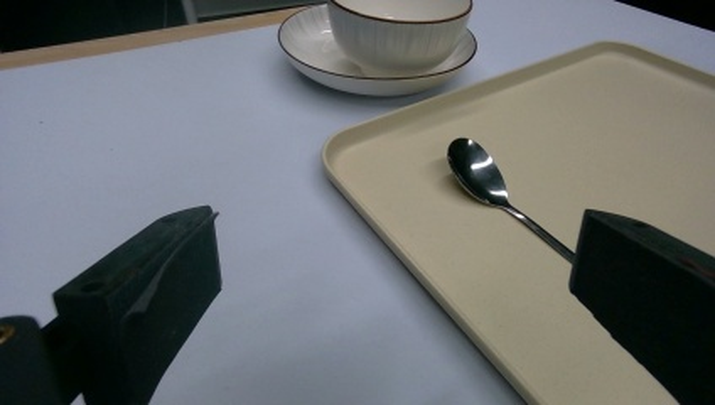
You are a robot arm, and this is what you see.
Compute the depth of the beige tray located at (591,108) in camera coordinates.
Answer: approximately 12.5 inches
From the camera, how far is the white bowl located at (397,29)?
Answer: approximately 10.1 inches
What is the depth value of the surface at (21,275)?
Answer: approximately 7.4 inches
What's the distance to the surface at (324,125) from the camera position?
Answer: approximately 11.4 inches
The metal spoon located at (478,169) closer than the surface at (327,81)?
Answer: yes
